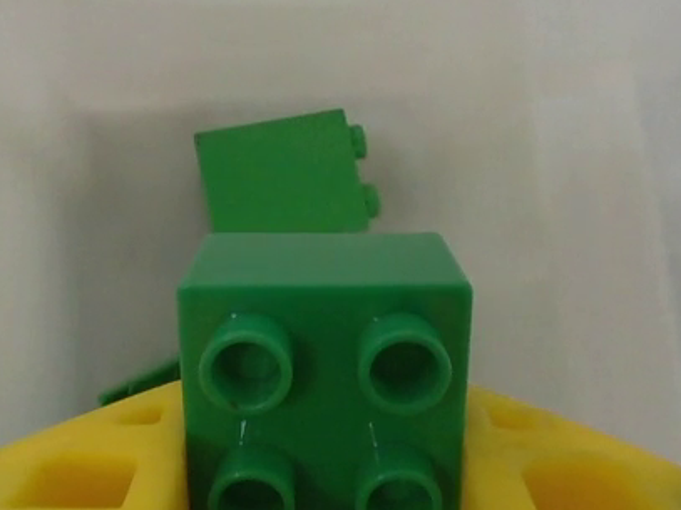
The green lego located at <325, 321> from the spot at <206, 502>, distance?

roughly 2.5 centimeters

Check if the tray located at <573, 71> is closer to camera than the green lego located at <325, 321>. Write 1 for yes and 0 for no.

0

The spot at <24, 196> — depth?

roughly 14.4 centimeters

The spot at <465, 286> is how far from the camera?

roughly 6.9 centimeters

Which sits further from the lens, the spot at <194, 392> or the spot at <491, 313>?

the spot at <491, 313>

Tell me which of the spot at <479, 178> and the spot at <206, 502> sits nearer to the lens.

the spot at <206, 502>

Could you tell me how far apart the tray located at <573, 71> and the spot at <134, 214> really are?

roughly 12.3 centimeters

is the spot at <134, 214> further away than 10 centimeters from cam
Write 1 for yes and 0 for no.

1

